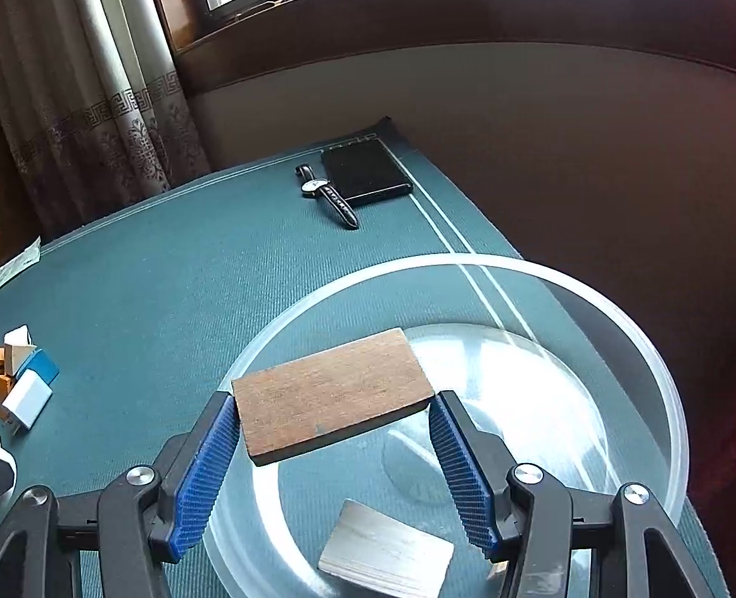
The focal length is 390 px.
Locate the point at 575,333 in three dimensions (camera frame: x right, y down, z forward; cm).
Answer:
(12.7, 2.1, 21.4)

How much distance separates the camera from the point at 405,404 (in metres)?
0.114

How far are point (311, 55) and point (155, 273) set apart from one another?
413 mm

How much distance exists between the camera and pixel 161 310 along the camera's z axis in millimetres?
313

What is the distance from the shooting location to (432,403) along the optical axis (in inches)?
4.60

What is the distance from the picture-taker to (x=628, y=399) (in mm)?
172

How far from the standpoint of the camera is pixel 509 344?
0.221 metres

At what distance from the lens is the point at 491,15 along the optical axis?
0.373 meters

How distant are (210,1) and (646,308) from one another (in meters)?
1.008

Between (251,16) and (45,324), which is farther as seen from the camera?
(251,16)

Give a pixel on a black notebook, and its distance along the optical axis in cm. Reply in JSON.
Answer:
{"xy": [367, 170], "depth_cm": 42.3}

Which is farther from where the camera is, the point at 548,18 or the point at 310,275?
the point at 548,18

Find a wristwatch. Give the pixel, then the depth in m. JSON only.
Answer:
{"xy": [328, 196], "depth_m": 0.372}

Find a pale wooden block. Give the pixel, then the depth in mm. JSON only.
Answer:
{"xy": [389, 551], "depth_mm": 119}

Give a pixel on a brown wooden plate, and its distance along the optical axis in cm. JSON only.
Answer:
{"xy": [331, 394], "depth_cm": 11.5}

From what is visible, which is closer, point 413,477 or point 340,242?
point 413,477

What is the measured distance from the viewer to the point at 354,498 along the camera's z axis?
0.548ft

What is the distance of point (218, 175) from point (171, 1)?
47.1 centimetres

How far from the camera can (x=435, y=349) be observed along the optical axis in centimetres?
23.0

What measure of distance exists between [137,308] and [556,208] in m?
0.535

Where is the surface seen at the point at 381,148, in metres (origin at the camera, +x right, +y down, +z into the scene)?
(0.019, -0.191, 0.471)

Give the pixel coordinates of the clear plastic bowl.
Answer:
(671, 420)
